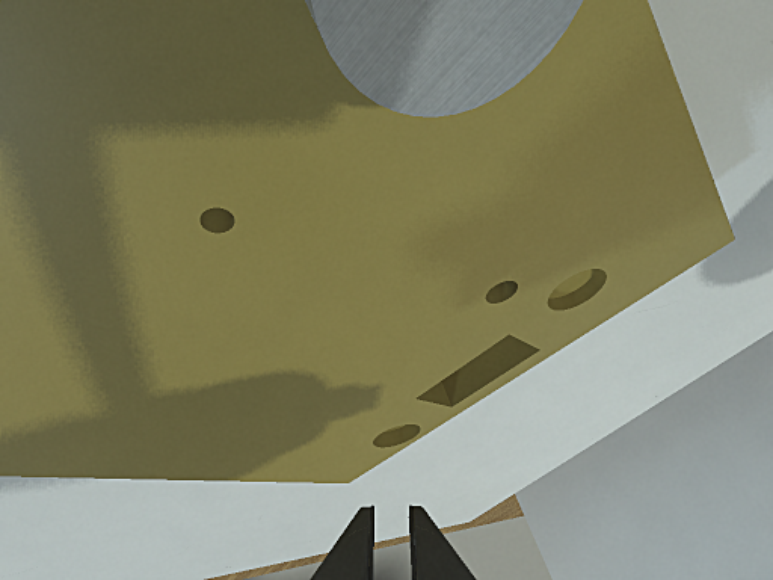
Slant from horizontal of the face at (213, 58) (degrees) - 0 degrees
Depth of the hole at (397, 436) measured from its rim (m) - 0.008 metres
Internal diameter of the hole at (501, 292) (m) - 0.011 metres
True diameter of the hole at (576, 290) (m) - 0.022 metres
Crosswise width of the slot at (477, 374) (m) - 0.027 metres
